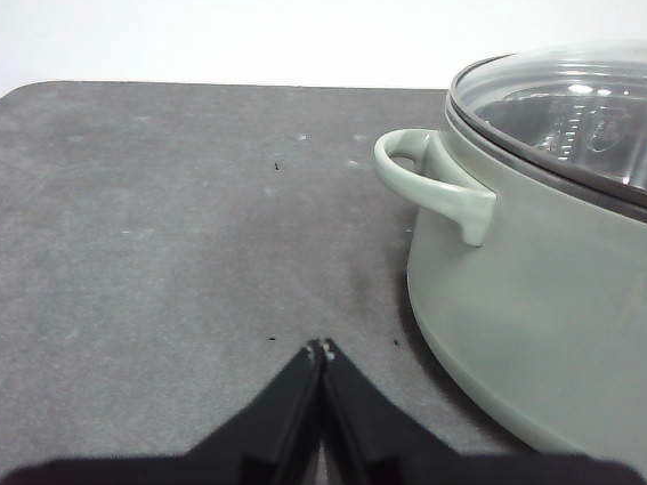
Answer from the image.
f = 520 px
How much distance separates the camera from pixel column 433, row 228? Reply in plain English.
Along the camera's viewing axis, pixel column 433, row 228 is 0.26 m out.

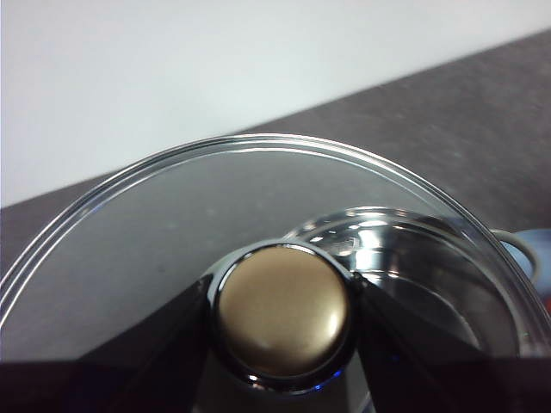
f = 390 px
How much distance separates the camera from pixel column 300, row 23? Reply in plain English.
Along the camera's viewing axis, pixel column 300, row 23 is 0.71 m out.

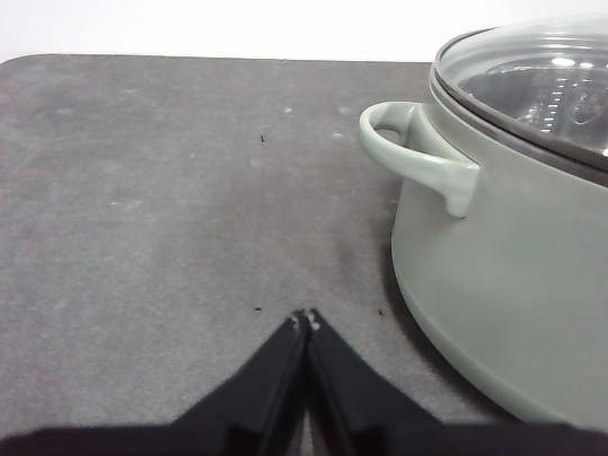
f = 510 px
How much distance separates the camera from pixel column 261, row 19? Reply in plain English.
Along the camera's viewing axis, pixel column 261, row 19 is 0.72 m out.

